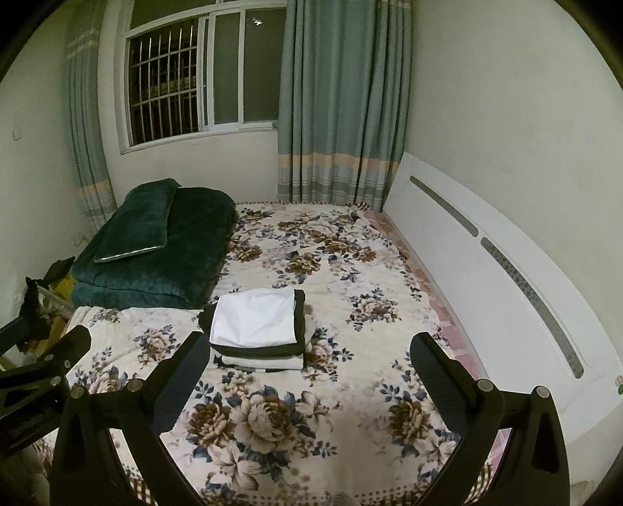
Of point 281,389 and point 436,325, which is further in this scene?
point 436,325

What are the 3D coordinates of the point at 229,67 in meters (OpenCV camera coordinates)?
(-0.604, -1.462, 1.243)

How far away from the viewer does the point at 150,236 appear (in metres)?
0.898

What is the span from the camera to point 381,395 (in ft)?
2.155

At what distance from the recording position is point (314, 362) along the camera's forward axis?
753 millimetres

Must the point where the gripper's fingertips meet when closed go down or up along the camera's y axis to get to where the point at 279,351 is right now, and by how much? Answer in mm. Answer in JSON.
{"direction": "down", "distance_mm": 207}

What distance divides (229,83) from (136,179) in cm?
110.4

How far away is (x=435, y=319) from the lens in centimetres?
89.8

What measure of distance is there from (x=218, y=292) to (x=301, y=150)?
1142mm

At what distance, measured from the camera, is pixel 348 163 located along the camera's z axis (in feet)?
5.391

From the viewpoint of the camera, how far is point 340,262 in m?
1.154

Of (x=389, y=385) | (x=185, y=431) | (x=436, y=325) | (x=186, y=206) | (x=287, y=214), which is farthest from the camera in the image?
(x=287, y=214)

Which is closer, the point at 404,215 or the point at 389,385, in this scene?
the point at 389,385

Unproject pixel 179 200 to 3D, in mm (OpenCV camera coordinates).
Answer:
(-748, -368, 1186)

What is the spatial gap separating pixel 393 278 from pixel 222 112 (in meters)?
1.685

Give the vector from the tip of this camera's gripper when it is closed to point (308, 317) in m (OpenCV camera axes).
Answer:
(-0.011, 0.165, 0.772)

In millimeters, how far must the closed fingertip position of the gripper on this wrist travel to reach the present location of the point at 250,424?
634

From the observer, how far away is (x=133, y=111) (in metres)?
1.345

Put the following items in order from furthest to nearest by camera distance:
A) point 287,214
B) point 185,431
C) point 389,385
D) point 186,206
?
1. point 287,214
2. point 186,206
3. point 389,385
4. point 185,431

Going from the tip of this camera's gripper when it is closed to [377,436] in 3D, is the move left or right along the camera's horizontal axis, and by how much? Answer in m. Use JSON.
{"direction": "right", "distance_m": 0.194}

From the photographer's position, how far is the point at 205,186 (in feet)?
5.571

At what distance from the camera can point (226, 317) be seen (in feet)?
2.119

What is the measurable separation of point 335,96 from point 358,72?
249 mm

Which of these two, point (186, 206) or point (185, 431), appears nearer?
point (185, 431)

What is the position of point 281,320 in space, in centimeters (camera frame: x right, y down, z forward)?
(-8.2, 15.5, 65.2)

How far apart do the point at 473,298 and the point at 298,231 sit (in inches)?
38.37

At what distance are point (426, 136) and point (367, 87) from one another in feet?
1.708
